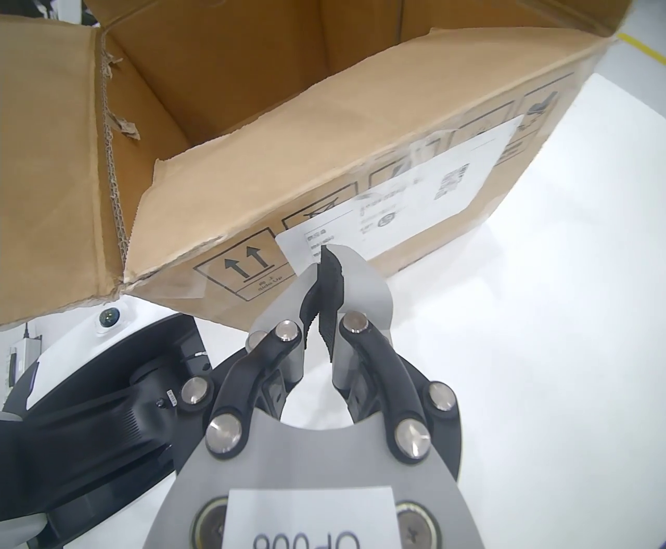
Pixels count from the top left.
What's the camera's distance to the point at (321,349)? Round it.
22 centimetres
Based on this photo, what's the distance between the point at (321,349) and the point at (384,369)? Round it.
15 centimetres
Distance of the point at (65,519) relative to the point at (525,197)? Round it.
104 centimetres
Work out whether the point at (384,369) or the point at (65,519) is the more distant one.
the point at (65,519)
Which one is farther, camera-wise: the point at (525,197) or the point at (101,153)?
the point at (525,197)
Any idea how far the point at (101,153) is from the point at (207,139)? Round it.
27 centimetres
